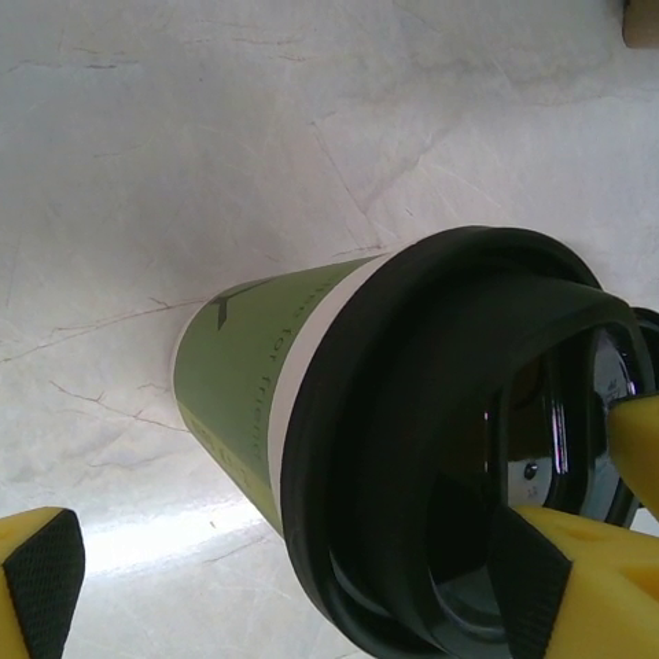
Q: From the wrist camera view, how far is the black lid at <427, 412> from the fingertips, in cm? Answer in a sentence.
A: The distance separating the black lid at <427, 412> from the fingertips is 3.4 centimeters.
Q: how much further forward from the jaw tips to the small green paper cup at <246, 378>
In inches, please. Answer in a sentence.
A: The approach-axis offset between the TCP and the small green paper cup at <246, 378> is 1.3 inches.
